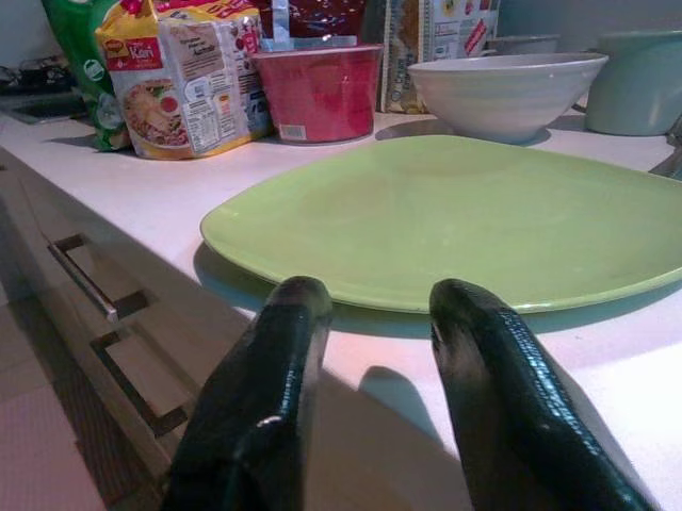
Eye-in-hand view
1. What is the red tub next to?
a yellow and red food packet
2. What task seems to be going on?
gripper reaching for a plate
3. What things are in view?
green plate, bowl, red tub, food packets, green pot or cup, counter, drawers
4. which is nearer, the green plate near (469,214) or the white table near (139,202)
the green plate
